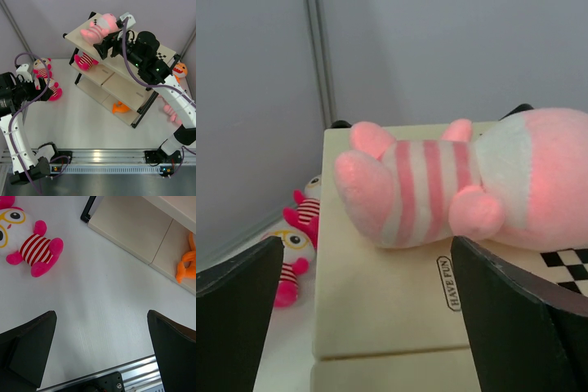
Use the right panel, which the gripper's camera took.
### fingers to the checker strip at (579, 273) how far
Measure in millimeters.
About 154 mm

